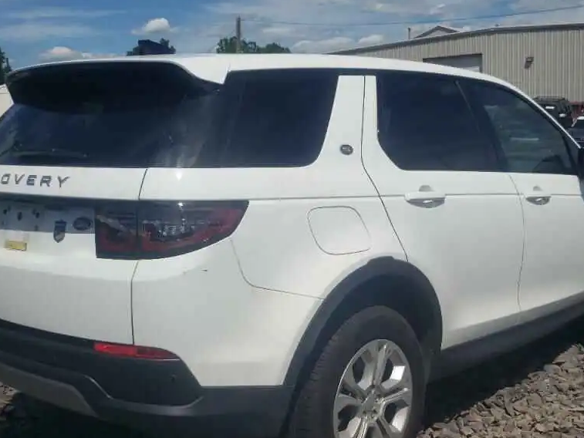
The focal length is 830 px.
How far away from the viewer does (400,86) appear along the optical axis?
3.78 meters

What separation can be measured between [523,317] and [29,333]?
2459mm

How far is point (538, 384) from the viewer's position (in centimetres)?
466

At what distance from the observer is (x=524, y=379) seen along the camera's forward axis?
4.75 meters

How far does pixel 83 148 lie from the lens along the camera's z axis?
3.11 meters

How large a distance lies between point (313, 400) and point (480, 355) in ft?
4.09

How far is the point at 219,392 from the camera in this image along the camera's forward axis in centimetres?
286

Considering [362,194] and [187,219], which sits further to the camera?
[362,194]

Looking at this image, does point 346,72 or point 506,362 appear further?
point 506,362

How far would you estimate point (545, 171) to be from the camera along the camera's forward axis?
14.9ft

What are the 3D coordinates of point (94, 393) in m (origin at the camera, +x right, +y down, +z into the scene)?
(-0.70, 0.62, 2.94)

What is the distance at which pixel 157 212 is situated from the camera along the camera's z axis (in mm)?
2784

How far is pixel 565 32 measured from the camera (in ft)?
143

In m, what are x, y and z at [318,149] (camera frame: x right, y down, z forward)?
(0.10, -0.27, 3.26)

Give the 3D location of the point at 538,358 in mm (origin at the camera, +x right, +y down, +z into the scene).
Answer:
(1537, 871, 5112)

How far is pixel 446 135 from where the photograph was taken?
3.94 meters

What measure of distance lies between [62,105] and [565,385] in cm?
310

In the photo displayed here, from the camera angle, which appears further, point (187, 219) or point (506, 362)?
point (506, 362)

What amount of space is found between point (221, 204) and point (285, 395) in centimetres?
74

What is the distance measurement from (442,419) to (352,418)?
1.13 meters

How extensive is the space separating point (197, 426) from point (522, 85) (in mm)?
45247

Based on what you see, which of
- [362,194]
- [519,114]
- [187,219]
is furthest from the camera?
[519,114]

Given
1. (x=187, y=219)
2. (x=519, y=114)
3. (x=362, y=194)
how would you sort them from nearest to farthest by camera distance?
1. (x=187, y=219)
2. (x=362, y=194)
3. (x=519, y=114)
